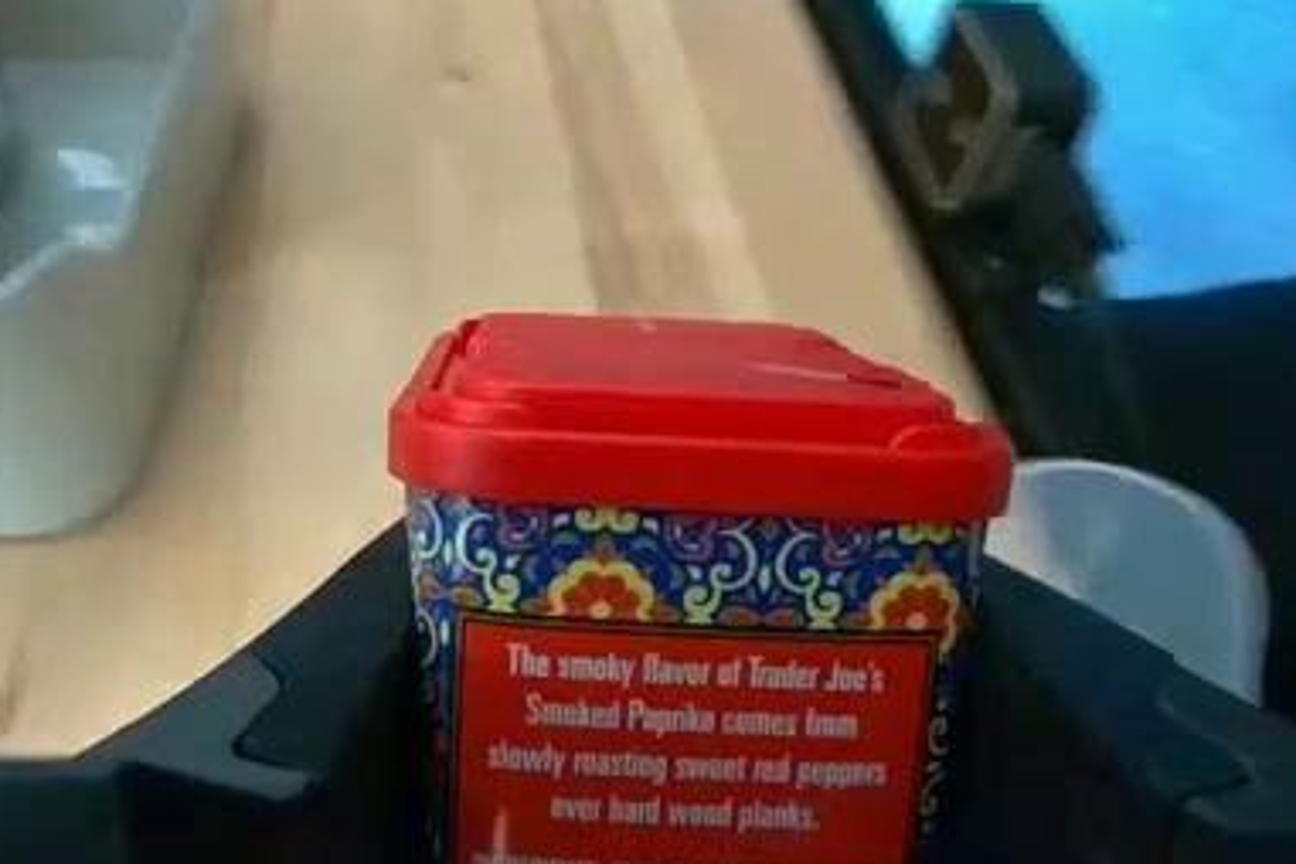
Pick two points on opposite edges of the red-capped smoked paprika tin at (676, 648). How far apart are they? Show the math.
Physical span: about 3.6 cm
Edge pixels: (423, 648), (957, 648)
Span in the image = 957 - 423 = 534 px
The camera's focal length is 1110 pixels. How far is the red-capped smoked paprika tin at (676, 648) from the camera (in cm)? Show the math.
Depth = focal length * physical span / span in the image = 1110 * 3.6 / 534 = 7.5 cm
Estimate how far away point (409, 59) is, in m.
0.378
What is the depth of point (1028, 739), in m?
0.072
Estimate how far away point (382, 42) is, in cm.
38.5
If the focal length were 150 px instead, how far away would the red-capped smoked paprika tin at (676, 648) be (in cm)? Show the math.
Depth = focal length * physical span / span in the image = 150 * 3.6 / 534 = 1.0 cm
